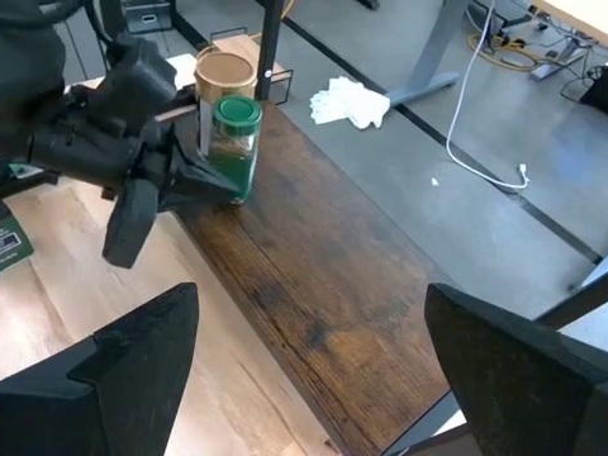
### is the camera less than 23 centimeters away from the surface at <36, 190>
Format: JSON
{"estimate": false}

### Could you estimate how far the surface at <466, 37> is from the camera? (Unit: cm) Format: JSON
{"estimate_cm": 293.1}

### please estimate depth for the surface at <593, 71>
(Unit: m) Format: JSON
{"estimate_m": 2.788}

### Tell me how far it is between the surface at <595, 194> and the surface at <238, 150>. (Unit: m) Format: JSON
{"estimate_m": 2.318}

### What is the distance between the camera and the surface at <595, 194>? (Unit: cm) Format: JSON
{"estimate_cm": 212.9}

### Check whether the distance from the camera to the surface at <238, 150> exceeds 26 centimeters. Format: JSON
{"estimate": true}

